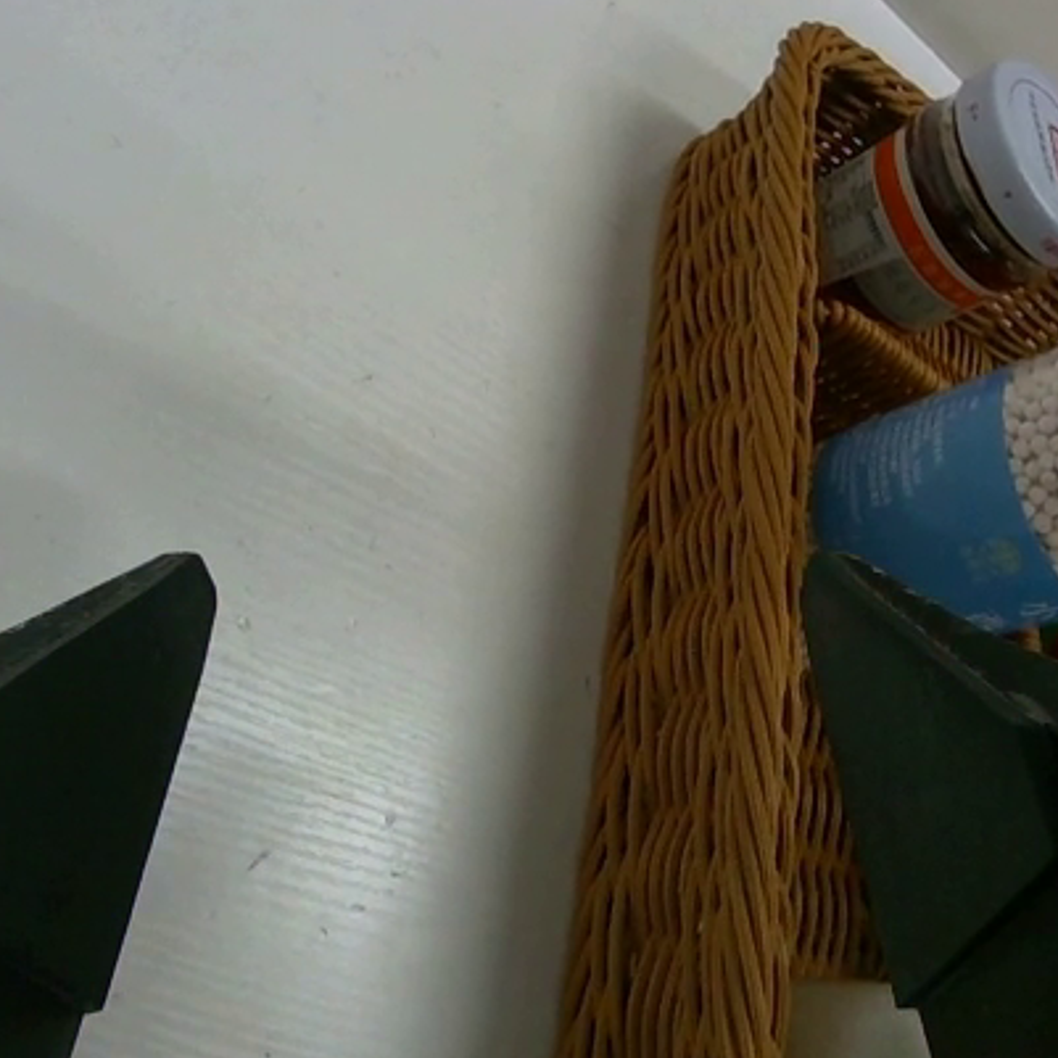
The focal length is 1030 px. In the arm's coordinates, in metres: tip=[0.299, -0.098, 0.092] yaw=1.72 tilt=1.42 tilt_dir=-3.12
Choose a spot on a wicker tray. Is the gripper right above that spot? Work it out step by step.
Wicker tray: pixel (721, 890)
Going straight down, the gripper lands at: (265, 695)
Error right in the image ≈ 0.070 m
Error up in the image ≈ -0.036 m
Image right, in the arm's axes = (cos(yaw), sin(yaw)) = (cos(1.72), sin(1.72)) = (-0.149, 0.989)
Image up, in the arm's axes = (-sin(yaw), cos(yaw)) = (-0.989, -0.149)
Move = error right · image right + error up · image up = 0.070 · (-0.149, 0.989) + (-0.036) · (-0.989, -0.149) = (0.025, 0.075) m
New position = tip + move = (0.299, -0.098) + (0.025, 0.075) = (0.324, -0.023) m
Distance to move = √(0.025² + 0.075²) = 0.079 m
Lined up (within 0.02 m)? 0.079 ≥ 0.02, so no
